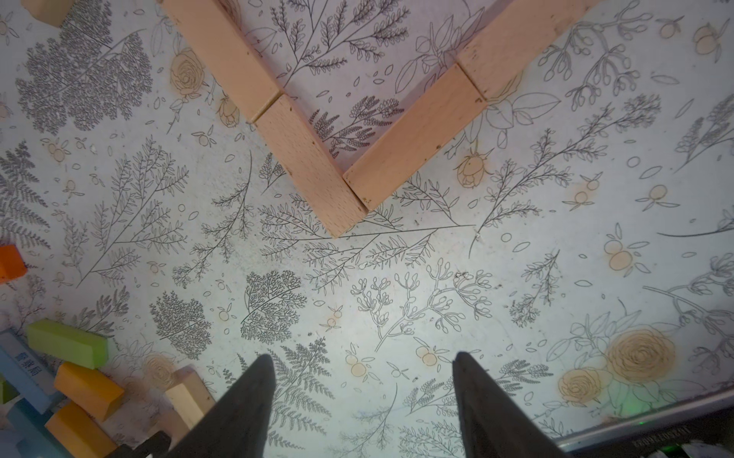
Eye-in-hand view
Prompt: how far should the hand go to the side and up or down to be in front of the plain tan block at 452,102
Response: 51 millimeters right; 80 millimeters up

Prompt: Ignoring left-right and up-down, how far ahead of the fingers along the gripper's axis is the plain tan block at 452,102?
Response: 102 millimeters

Prompt: What is the depth gap between the gripper fingertips and the short tan block at 215,39, along the approach direction only?
Response: 133 millimeters

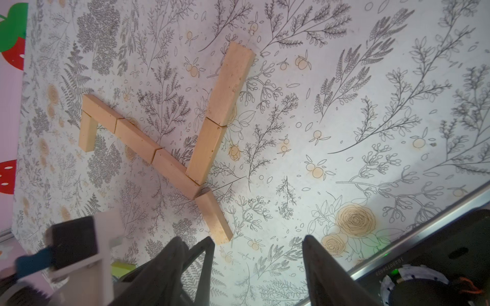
Prompt: how far should the hand go to the side and up or down to be in front of the plain tan block at 239,58
Response: 5 millimeters left; 88 millimeters up

Prompt: Ignoring left-right and up-down, how far ahead of the fingers along the gripper's axis is the short tan block at 213,217?
Response: 126 millimeters

Prompt: What is the depth gap between the gripper fingertips and the plain tan block at 239,58, along the approach direction only?
Response: 159 millimeters

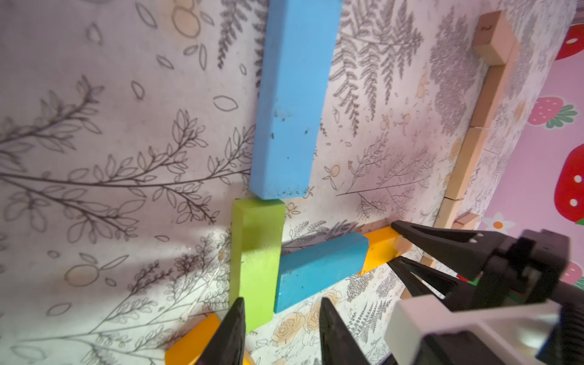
Prompt: how far should the hand go to the side and up or down to be in front of the lime green block at 258,216
Response: 12 millimeters left; 34 millimeters up

Prompt: Ignoring left-right and up-down, how far ahead of the fingers along the gripper's axis is the blue block at 303,22?
Response: 35 millimeters

Prompt: What is the depth gap between the gripper fingertips and the yellow block at 386,247, along the approach direction only?
Response: 84 millimeters

